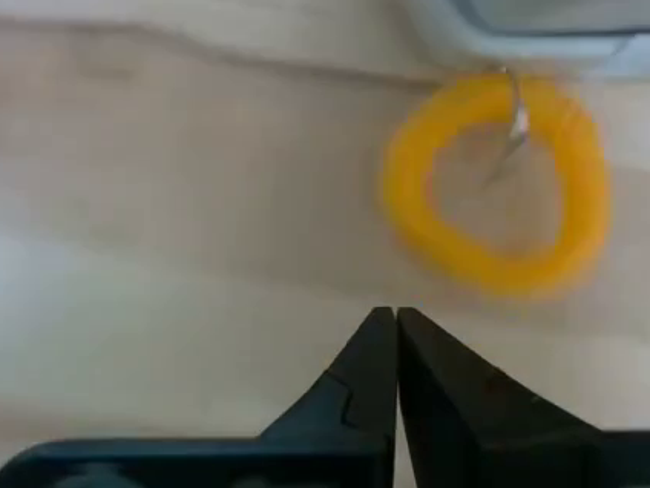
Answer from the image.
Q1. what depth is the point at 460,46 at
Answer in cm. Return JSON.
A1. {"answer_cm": 10.9}

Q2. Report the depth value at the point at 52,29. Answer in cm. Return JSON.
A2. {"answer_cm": 12.8}

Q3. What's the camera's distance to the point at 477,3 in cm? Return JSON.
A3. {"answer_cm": 10.7}

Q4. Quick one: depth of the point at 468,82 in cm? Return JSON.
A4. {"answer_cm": 11.6}

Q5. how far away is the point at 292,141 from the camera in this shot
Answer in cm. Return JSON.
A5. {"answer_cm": 12.4}

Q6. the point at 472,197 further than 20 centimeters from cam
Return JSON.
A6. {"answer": false}

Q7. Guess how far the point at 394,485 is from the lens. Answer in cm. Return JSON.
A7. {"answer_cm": 12.6}

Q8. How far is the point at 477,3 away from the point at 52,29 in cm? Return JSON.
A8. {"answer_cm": 10.3}

